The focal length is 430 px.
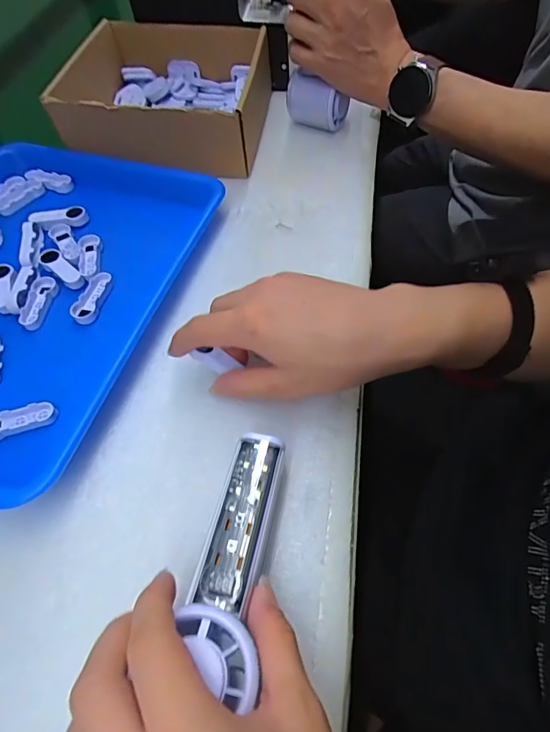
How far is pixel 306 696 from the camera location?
6.95 inches

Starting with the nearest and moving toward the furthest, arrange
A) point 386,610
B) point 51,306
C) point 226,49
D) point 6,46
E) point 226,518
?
1. point 226,518
2. point 386,610
3. point 51,306
4. point 226,49
5. point 6,46

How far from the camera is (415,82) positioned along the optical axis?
0.408 m

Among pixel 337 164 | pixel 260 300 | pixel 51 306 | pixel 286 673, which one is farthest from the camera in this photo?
pixel 337 164

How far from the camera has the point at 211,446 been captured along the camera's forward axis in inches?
12.07

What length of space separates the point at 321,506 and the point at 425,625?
151 mm

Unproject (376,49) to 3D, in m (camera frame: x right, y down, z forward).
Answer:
(0.101, -0.313, 0.418)

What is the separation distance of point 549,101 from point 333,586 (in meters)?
0.440

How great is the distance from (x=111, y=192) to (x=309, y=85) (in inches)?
9.70

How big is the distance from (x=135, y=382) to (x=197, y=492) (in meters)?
0.106

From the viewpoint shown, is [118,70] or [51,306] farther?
[118,70]

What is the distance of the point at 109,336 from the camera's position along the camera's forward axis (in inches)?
14.21

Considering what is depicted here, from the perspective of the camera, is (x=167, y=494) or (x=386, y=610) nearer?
(x=167, y=494)

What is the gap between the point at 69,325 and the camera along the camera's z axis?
14.57 inches

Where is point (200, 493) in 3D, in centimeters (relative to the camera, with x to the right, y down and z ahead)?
(-4.8, 8.5, 29.0)

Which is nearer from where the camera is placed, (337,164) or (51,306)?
(51,306)

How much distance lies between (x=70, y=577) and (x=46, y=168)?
1.354 ft

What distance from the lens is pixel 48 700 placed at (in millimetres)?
235

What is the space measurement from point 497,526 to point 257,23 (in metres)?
0.604

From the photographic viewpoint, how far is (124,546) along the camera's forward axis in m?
0.274

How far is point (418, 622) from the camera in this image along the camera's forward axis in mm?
327

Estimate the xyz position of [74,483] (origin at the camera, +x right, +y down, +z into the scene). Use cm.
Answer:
(-13.2, 7.9, 30.1)

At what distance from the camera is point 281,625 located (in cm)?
20.5
